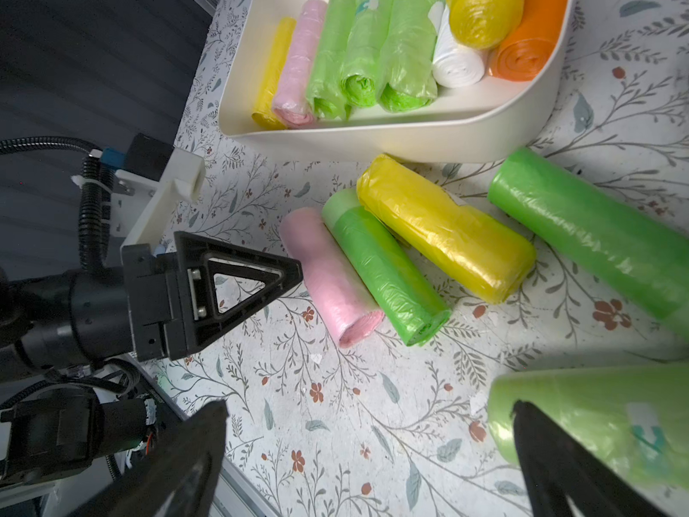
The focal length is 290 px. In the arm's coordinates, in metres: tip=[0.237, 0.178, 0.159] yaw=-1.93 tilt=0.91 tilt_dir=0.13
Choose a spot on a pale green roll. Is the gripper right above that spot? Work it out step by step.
Pale green roll: at (642, 430)
Spot straight below the gripper: (477, 381)
Offset right in the picture ≈ 0.084 m
Offset up in the picture ≈ -0.011 m
Picture right, in the arm's axes = (cos(yaw), sin(yaw)) = (cos(-1.93), sin(-1.93)) = (-0.352, -0.936)
Picture up, in the arm's axes = (-sin(yaw), cos(yaw)) = (0.936, -0.352)
Move = offset right × picture right + offset up × picture up = 0.084 × (-0.352, -0.936) + (-0.011) × (0.936, -0.352) = (-0.040, -0.075) m
Target = tip + move = (0.237, 0.178) + (-0.040, -0.075) = (0.197, 0.103) m
Distance to move = √((-0.040)² + (-0.075)²) = 0.085 m
Lined up (within 0.02 m)? 0.085 ≥ 0.02, so no
